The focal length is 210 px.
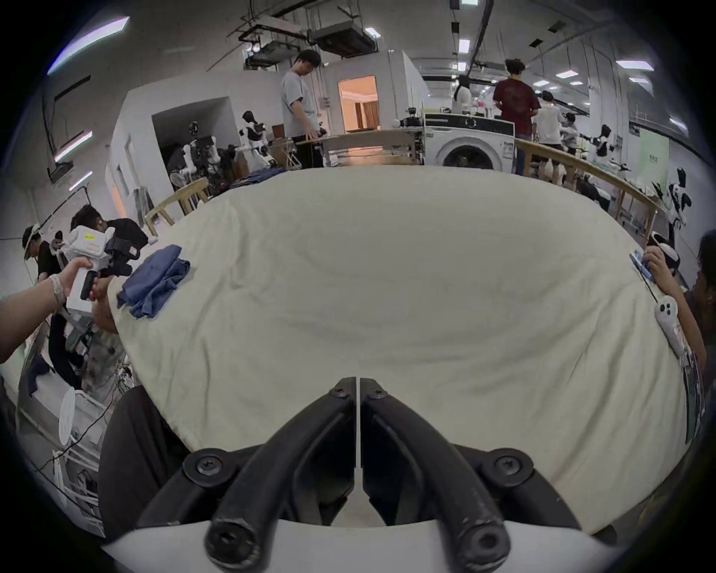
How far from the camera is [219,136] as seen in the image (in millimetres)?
3558

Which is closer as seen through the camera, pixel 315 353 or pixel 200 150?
pixel 315 353

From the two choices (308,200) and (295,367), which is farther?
(308,200)

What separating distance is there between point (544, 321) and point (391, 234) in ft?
0.898

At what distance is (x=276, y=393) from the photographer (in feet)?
0.579

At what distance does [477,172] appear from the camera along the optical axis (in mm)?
741

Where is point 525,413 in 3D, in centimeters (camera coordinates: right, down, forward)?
(14.4, 10.8, 12.1)

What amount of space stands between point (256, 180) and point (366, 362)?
3.763ft

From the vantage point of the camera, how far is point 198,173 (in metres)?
2.155

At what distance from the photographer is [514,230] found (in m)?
0.340

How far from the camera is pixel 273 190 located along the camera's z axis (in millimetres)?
757

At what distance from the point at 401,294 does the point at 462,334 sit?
0.283 feet

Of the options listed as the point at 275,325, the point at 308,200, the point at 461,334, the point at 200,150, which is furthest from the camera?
the point at 200,150

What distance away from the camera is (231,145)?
3.223m

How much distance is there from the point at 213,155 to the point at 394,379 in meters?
3.591

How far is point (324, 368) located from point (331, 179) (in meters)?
0.770

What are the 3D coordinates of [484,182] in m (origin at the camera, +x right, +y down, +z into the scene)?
(0.447, -0.367, 0.606)

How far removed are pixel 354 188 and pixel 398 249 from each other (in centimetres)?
38.8

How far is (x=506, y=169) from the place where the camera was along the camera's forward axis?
100.4 cm

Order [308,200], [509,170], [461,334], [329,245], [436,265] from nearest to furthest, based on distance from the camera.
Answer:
1. [461,334]
2. [436,265]
3. [329,245]
4. [308,200]
5. [509,170]

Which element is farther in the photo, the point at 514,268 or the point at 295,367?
the point at 514,268

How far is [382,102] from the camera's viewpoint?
4333mm

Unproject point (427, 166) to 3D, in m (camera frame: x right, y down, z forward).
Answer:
(0.320, -0.550, 0.840)
